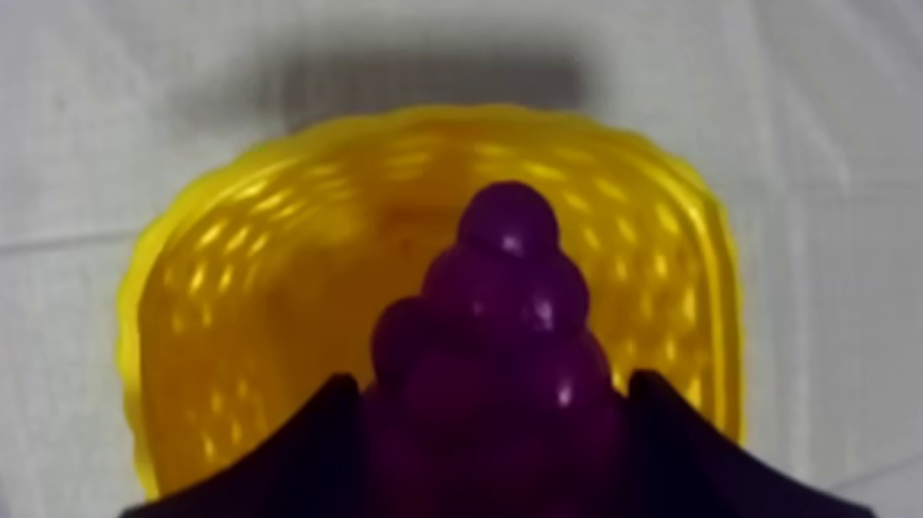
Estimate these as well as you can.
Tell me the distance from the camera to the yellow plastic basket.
23.9 centimeters
